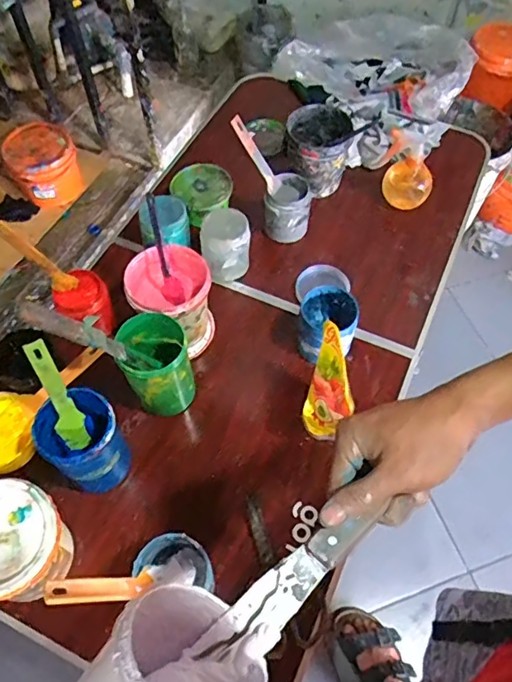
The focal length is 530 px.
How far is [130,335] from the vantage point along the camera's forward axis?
2.576 ft

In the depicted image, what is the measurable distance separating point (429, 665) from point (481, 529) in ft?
2.593

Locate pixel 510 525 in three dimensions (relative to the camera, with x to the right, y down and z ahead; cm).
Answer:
(70.0, 50.7, 146.2)

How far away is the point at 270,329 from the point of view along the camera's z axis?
91.3 centimetres

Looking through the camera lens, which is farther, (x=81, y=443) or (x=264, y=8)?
(x=264, y=8)

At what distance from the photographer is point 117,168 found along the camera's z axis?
6.296ft

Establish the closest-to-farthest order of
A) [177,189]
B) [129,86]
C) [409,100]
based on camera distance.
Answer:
[177,189] < [409,100] < [129,86]

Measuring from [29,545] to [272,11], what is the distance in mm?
2181

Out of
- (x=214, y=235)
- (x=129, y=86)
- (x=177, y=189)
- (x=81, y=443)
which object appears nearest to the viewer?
(x=81, y=443)

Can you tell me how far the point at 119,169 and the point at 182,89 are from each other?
23.19 inches

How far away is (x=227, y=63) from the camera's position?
2.163 meters

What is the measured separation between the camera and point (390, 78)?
1.673 m

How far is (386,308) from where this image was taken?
1.118 metres

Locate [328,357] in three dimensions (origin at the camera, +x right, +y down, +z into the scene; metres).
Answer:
(0.095, 0.021, 0.703)

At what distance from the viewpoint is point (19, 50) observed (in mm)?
1883

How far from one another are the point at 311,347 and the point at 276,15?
1.832m

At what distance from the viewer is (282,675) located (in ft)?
2.118

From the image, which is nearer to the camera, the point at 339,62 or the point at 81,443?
the point at 81,443

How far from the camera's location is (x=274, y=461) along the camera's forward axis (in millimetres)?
795

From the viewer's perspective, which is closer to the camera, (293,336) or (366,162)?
(293,336)

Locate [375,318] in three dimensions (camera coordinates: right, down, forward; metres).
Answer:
(0.257, -0.049, 1.147)

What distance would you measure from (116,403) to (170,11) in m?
2.015

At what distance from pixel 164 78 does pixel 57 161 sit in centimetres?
83.4
